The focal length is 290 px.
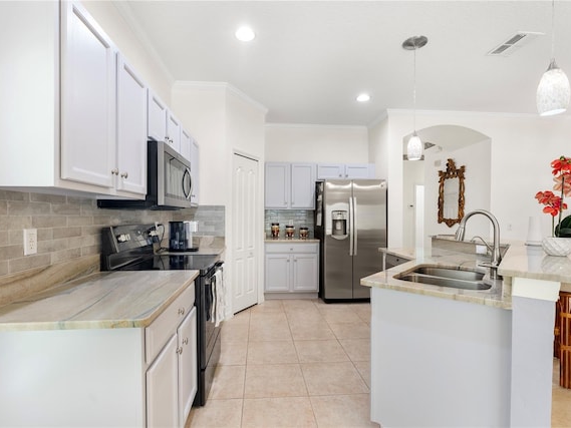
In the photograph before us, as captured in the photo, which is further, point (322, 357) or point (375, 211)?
point (375, 211)

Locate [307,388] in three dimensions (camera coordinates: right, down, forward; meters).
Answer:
(0.16, 1.26, 2.08)

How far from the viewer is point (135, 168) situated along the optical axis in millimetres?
1602

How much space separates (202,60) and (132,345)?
275 cm

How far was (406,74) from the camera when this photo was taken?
3155mm

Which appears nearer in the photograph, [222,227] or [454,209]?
[222,227]

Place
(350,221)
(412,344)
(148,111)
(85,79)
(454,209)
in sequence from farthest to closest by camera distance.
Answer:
(454,209) > (350,221) > (148,111) > (412,344) > (85,79)

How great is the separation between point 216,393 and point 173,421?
2.41ft

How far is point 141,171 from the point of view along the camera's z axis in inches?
66.2

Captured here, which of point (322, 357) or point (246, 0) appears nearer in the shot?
point (246, 0)

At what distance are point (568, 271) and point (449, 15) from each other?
200 centimetres

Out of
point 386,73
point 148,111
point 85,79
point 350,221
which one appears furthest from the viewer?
point 350,221

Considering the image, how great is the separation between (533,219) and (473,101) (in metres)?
2.18

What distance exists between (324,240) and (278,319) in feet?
4.24

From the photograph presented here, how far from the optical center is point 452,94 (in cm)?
366

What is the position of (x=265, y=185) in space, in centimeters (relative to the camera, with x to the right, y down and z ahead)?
(-32, -44, 448)

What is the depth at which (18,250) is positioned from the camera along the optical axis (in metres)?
1.19

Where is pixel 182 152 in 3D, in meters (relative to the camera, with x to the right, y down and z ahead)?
(-0.96, -0.57, 2.63)

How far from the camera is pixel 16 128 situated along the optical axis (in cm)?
98

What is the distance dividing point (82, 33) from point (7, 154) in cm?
55

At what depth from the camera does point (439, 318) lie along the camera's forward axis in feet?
4.71

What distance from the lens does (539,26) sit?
2.35m

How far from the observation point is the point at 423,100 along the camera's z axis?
3853 mm
